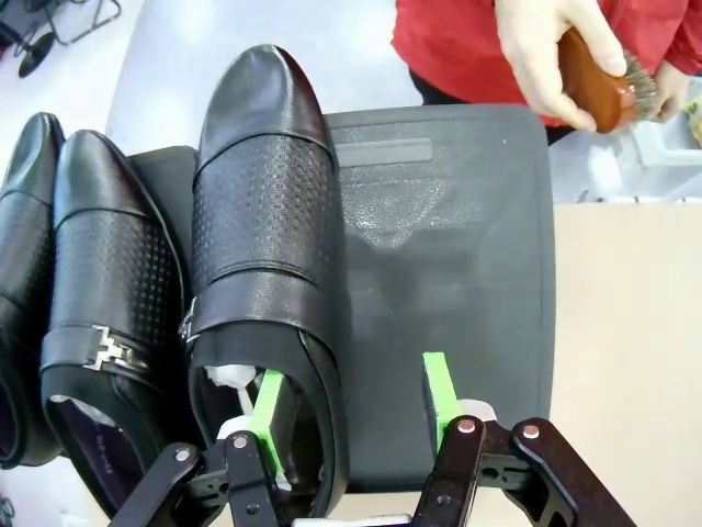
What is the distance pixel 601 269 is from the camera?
0.316 m

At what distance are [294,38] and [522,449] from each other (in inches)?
68.97

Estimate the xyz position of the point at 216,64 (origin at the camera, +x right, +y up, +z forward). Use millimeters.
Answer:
(-596, 897, 1502)

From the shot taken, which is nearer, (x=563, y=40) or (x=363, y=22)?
(x=563, y=40)

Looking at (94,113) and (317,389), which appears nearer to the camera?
(317,389)

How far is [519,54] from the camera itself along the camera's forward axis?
23.1 centimetres

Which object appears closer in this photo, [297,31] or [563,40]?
[563,40]

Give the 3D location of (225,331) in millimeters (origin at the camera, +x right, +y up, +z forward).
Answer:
(-51, -24, 152)

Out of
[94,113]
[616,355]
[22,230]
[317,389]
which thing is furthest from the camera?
[94,113]

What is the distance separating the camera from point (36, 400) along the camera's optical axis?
0.671 ft

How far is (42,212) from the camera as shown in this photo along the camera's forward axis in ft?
0.717

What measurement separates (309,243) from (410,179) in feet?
0.300

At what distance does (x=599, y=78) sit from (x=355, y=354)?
0.252 metres

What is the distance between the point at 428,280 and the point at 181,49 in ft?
6.188

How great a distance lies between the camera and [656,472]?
27.6cm

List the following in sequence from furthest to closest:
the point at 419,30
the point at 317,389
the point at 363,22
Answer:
the point at 363,22
the point at 419,30
the point at 317,389

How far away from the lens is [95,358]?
6.81 inches

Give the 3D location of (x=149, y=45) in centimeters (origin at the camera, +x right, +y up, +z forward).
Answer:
(-102.8, 113.4, 159.5)

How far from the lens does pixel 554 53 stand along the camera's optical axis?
0.220 m

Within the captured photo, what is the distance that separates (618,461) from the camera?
0.285 metres

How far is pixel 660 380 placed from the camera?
29.1cm
